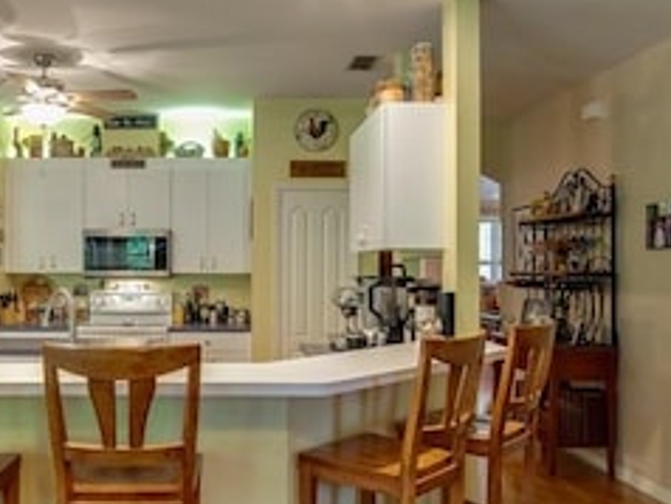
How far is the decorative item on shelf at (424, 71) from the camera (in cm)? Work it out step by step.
Edges: (422, 41), (426, 102)
Actual span ≈ 30.5 cm
Span in the image = √((426 - 422)² + (102 - 41)²) = 61 px
Focal length ≈ 780 px
Depth = focal length · actual span / span in the image = 780 · 30.5 / 61 = 390.0 cm
